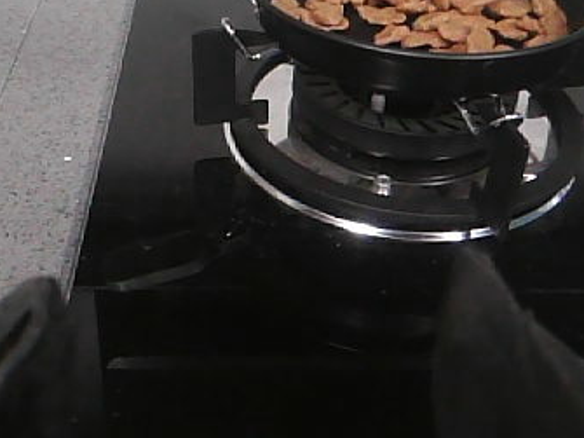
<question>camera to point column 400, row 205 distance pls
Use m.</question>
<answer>Approx. 0.372 m.</answer>
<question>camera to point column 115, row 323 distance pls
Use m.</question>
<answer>Approx. 0.328 m.</answer>
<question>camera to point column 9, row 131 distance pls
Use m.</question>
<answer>Approx. 0.425 m.</answer>
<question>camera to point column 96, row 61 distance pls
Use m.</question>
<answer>Approx. 0.481 m.</answer>
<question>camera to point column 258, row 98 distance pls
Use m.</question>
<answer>Approx. 0.412 m.</answer>
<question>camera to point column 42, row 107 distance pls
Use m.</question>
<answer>Approx. 0.443 m.</answer>
